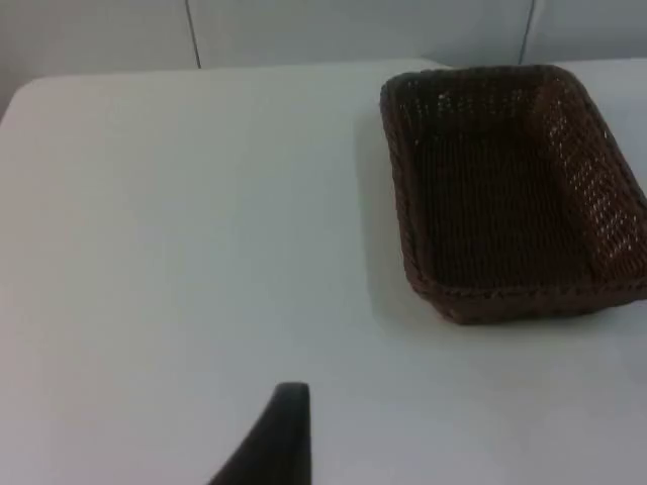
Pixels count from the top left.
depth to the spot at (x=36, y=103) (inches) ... 28.2
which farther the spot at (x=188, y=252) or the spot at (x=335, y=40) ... spot at (x=335, y=40)
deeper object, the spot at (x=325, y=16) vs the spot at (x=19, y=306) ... spot at (x=325, y=16)
